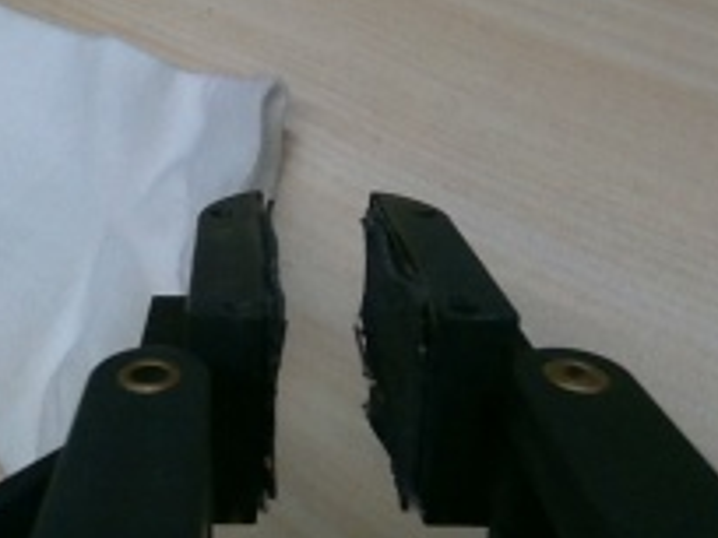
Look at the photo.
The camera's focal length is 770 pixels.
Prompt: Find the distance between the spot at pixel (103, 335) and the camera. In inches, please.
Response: 5.7 in.

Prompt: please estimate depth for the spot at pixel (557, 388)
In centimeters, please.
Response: Looks like 7.3 cm.

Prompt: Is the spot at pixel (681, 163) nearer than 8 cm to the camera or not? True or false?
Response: false

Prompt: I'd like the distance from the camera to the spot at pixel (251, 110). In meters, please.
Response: About 0.160 m.

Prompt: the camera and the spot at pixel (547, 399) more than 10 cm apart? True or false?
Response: false

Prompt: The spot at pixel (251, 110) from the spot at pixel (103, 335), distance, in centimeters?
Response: 5.6 cm or so.

